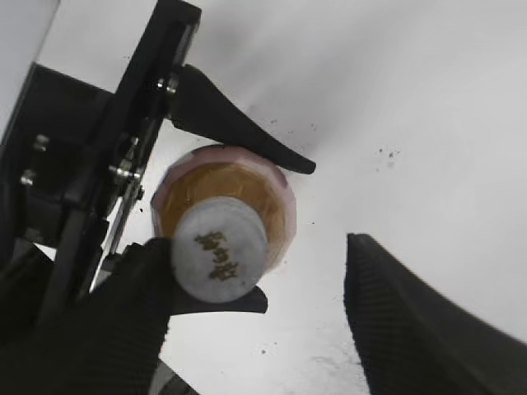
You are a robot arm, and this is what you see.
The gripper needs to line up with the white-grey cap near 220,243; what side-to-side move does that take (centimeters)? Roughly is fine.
1cm to the left
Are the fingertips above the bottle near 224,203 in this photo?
no
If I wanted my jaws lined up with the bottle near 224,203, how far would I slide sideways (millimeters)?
11mm to the left
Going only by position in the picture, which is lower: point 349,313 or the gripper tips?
point 349,313
